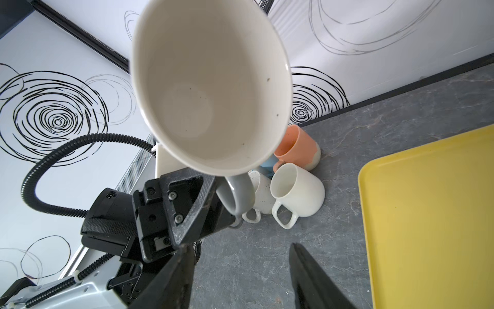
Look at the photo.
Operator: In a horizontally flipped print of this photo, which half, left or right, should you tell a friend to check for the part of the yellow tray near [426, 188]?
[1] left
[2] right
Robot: 1
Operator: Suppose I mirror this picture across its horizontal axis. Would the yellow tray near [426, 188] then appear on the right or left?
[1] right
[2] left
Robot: 1
